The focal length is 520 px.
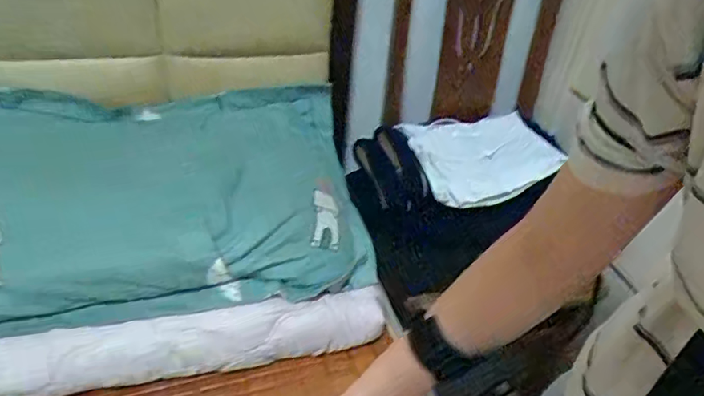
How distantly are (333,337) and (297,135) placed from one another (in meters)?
0.47

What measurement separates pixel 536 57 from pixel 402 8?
12.99 inches

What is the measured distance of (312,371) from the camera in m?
0.72

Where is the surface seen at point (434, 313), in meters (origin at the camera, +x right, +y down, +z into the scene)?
(0.077, 0.106, 0.476)

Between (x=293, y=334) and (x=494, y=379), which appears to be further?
(x=293, y=334)

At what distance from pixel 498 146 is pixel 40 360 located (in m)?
0.88

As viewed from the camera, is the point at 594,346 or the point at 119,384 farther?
the point at 119,384

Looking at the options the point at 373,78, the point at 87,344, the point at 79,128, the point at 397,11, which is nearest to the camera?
the point at 87,344

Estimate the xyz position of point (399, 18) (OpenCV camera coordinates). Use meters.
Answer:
(0.107, -0.404, 1.159)

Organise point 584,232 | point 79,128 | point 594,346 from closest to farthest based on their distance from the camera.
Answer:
point 584,232 → point 594,346 → point 79,128

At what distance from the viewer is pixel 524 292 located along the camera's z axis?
44.9 centimetres

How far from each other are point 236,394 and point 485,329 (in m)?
0.38

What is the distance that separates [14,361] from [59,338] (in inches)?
2.13

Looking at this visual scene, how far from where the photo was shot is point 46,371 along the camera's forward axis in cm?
60.9

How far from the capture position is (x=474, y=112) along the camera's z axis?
3.988 ft

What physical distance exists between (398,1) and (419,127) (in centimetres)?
30.8

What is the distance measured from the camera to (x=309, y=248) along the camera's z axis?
736 mm

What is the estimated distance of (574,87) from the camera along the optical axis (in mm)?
1193

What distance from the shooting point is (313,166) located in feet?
3.82

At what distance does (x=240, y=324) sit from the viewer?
26.65 inches

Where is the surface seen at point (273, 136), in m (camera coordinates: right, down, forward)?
(-0.153, -0.119, 0.998)

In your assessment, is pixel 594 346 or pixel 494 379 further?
pixel 594 346

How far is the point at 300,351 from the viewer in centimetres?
71.4
